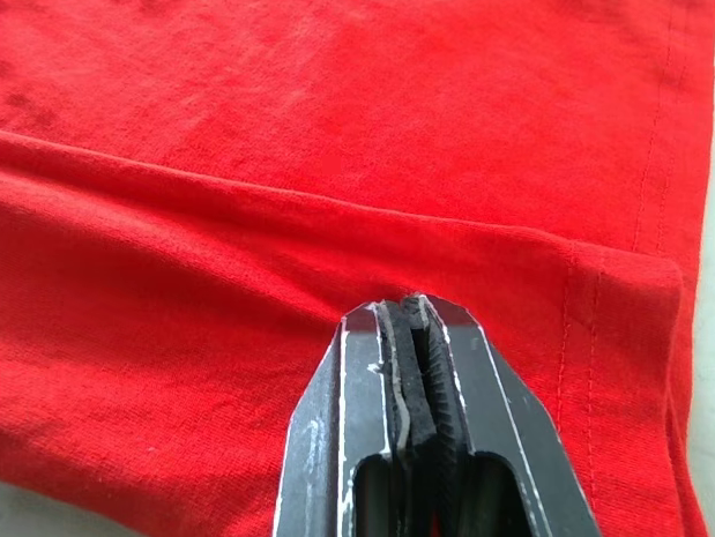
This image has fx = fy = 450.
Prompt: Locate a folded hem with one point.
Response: (x=336, y=256)

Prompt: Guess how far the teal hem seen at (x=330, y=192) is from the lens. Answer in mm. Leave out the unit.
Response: Not visible

